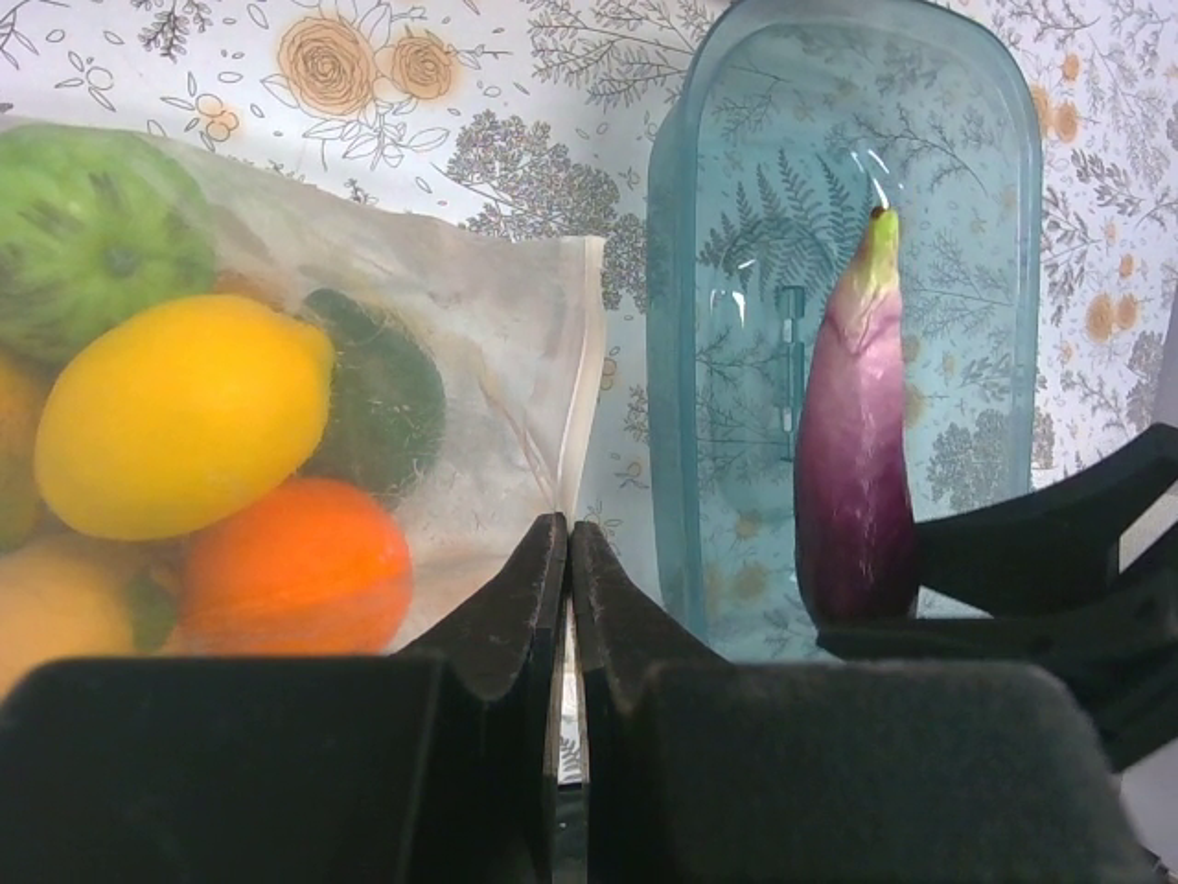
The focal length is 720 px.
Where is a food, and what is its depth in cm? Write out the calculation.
Pixel: (304, 571)
Endpoints: (186, 565), (409, 565)
Apparent span = 409 - 186 = 223 px
Actual span ≈ 7.8 cm
Depth = focal length × actual span / apparent span = 720 × 7.8 / 223 = 25.2 cm
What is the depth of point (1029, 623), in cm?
22.8
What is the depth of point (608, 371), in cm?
38.2
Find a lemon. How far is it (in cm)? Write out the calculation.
Pixel: (194, 406)
Endpoints: (136, 317), (233, 511)
Apparent span = √((233 - 136)² + (511 - 317)²) = 217 px
Actual span ≈ 6.6 cm
Depth = focal length × actual span / apparent span = 720 × 6.6 / 217 = 21.9 cm
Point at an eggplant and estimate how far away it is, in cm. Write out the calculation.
Pixel: (853, 498)
Endpoints: (841, 277), (860, 619)
Apparent span = √((860 - 841)² + (619 - 277)²) = 343 px
Actual span ≈ 12.8 cm
Depth = focal length × actual span / apparent span = 720 × 12.8 / 343 = 26.9 cm
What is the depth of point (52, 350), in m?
0.245
